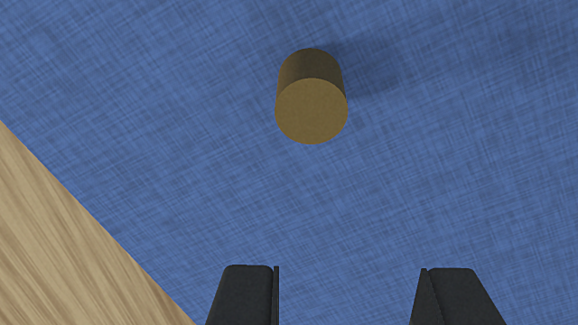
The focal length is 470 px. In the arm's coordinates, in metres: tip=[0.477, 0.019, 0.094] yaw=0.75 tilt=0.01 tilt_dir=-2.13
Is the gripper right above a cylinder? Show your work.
Cylinder: pixel (311, 97)
Where the gripper would land: (328, 125)
Gap right in the picture ≈ -0.006 m
Gap up in the picture ≈ 0.011 m
Picture right, in the arm's axes = (cos(yaw), sin(yaw)) = (cos(0.75), sin(0.75)) = (0.732, 0.682)
Picture up, in the arm's axes = (-sin(yaw), cos(yaw)) = (-0.682, 0.732)
Move = gap right * picture right + gap up * picture up = -0.006 * (0.732, 0.682) + 0.011 * (-0.682, 0.732) = (-0.012, 0.004) m
Target = tip + move = (0.477, 0.019) + (-0.012, 0.004) = (0.465, 0.023) m
Distance to move = sqrt((-0.012)^2 + 0.004^2) = 0.013 m
Lined up (within 0.02 m)? 0.013 < 0.02, so yes
